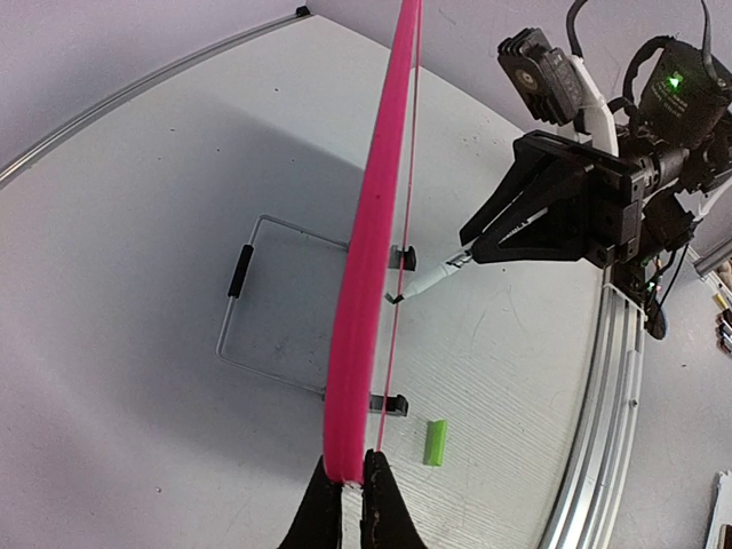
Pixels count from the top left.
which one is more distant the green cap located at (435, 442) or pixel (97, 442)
green cap located at (435, 442)

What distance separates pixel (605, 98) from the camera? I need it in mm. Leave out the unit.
553

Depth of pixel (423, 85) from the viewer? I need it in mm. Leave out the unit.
642

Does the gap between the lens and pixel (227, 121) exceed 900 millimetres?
no

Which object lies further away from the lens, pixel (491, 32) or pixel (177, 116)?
pixel (491, 32)

